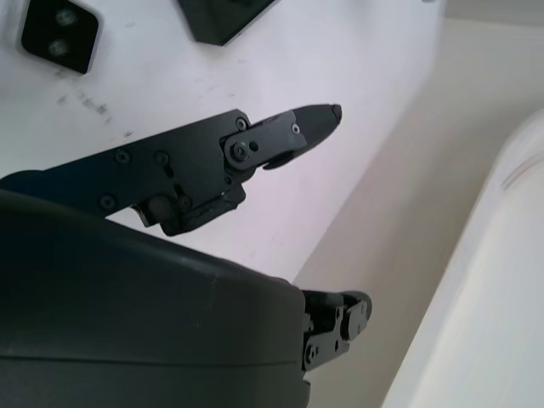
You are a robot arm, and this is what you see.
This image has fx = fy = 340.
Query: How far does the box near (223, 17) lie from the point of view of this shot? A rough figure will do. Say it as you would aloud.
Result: Twenty-five centimetres.
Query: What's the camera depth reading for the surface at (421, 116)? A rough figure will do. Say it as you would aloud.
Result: Eighty centimetres.
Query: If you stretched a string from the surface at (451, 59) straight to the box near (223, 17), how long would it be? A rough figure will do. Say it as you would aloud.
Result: Seventy-eight centimetres.
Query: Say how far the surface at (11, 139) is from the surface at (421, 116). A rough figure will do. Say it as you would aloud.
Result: Eighty centimetres.
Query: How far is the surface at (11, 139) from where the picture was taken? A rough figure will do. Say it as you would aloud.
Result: Twenty-one centimetres.
